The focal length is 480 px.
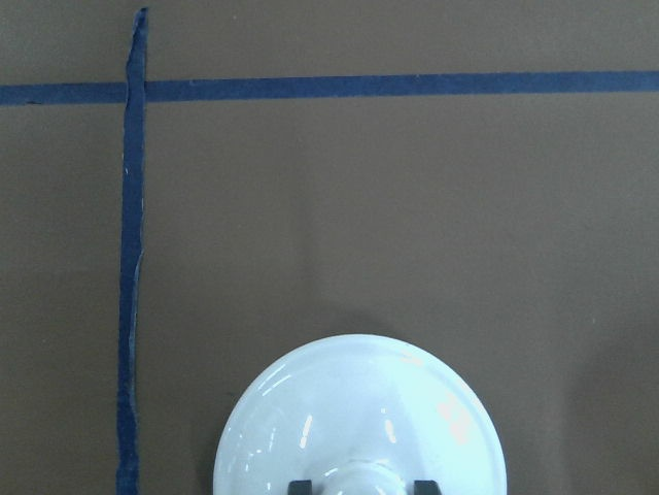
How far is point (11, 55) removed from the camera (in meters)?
0.215

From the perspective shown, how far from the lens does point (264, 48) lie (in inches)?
8.47

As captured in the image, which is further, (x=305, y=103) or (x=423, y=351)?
(x=305, y=103)

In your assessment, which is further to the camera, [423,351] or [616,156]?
[616,156]

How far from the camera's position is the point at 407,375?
18.2 centimetres

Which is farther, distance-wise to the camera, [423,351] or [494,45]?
[494,45]

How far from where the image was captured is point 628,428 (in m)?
0.199

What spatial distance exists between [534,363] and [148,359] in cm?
16.3

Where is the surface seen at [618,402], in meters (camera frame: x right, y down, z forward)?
(0.121, 0.064, 0.200)

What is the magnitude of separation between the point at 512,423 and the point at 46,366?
0.646ft

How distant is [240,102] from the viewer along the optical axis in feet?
0.699

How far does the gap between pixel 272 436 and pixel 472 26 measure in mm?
194

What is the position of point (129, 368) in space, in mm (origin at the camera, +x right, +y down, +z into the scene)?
(-85, 50, 202)

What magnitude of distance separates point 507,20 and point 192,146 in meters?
0.152

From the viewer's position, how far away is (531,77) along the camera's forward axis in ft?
0.699

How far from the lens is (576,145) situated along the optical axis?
0.210 m

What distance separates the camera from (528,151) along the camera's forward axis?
0.689 ft

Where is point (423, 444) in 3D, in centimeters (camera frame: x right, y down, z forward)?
(3.5, 7.2, 17.7)

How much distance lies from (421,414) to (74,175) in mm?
177

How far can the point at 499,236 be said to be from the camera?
207 millimetres

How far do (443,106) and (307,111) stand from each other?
0.060 metres
